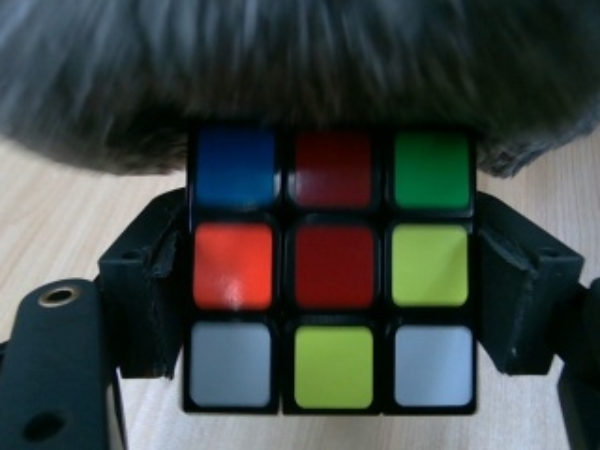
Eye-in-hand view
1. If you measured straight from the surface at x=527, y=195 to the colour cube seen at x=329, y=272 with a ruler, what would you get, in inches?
Around 6.5 inches
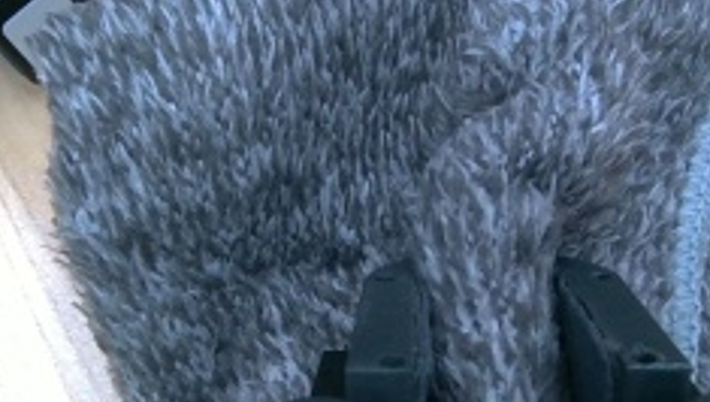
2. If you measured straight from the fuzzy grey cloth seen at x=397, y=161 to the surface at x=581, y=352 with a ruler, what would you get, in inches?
Around 1.6 inches
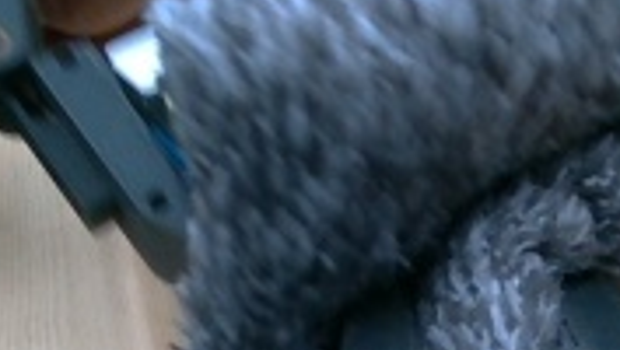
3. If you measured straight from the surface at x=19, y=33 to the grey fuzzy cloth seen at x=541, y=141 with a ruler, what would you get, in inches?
Around 3.1 inches
